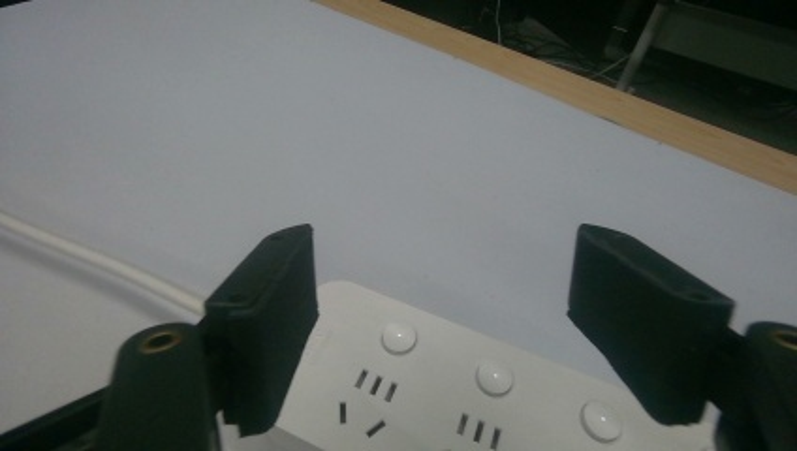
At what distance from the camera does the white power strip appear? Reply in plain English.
Somewhere near 6.3 inches.

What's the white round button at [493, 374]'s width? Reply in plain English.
About 0.6 inches.

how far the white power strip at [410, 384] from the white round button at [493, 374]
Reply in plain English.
1.3 inches or so.

